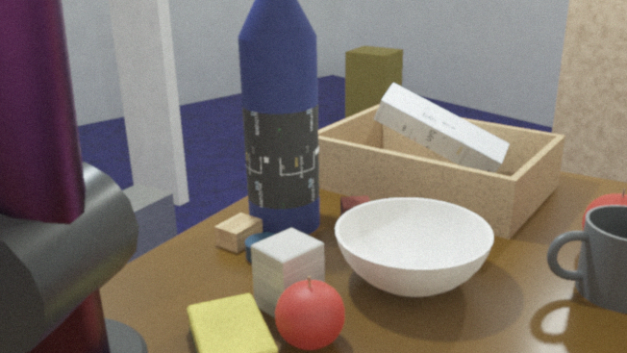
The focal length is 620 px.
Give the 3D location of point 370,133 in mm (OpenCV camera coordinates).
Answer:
(92, -70, 990)

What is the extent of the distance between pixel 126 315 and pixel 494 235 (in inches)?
16.72

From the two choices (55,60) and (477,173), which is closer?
(55,60)

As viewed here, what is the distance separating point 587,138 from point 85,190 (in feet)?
4.770

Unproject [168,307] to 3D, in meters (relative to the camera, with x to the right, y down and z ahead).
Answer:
(-0.142, 0.128, 0.609)

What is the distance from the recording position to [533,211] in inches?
31.02

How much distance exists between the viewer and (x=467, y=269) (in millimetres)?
571

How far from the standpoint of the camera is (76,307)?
43.5 cm

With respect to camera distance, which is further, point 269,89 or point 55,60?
point 269,89

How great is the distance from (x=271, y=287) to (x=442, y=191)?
0.932ft

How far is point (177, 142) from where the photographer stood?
2.704 metres

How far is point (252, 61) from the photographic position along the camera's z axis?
26.19 inches

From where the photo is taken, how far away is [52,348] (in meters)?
0.432

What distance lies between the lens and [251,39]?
25.90 inches

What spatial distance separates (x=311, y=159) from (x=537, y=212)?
31.0 centimetres

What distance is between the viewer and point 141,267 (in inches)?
26.85
